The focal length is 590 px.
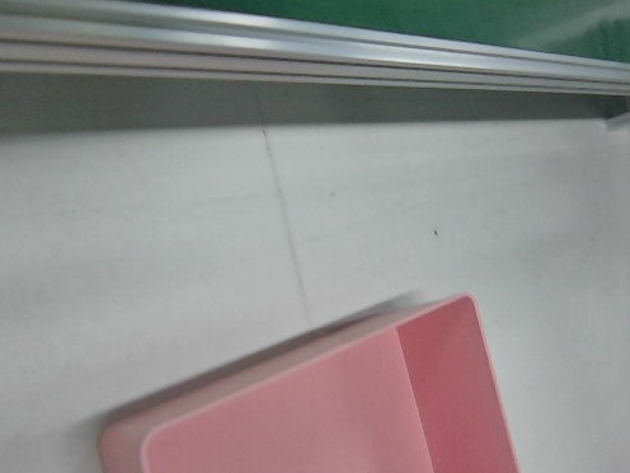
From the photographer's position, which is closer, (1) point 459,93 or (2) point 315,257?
(2) point 315,257

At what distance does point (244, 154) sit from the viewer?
538 mm

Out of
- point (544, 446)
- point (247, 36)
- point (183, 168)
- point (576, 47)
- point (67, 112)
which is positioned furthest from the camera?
point (544, 446)

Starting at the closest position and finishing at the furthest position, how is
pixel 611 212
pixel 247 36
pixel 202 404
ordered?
1. pixel 247 36
2. pixel 202 404
3. pixel 611 212

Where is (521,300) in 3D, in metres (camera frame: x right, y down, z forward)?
(0.275, 0.085, 0.766)

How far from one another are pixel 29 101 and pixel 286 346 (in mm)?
284

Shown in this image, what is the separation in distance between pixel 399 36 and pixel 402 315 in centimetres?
24.4

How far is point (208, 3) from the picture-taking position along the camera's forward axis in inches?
11.53

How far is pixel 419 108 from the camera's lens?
0.704 m

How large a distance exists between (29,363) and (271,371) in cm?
16.2

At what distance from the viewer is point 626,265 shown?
3.212 feet

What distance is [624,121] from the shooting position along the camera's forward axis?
1.009 meters

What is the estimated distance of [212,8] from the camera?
0.965ft

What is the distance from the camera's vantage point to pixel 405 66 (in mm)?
395

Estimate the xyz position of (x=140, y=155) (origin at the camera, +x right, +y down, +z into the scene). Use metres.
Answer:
(-0.139, -0.065, 0.476)

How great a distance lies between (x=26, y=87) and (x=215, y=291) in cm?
20.8

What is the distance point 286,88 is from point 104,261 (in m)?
0.250

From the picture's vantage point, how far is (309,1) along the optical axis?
337 mm

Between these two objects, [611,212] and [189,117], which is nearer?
[189,117]

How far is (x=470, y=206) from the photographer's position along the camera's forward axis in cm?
73.3

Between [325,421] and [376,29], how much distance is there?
34.5 cm

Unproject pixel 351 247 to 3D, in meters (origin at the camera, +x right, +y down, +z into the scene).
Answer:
(0.037, 0.011, 0.598)

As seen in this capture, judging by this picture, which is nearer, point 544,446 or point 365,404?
point 365,404
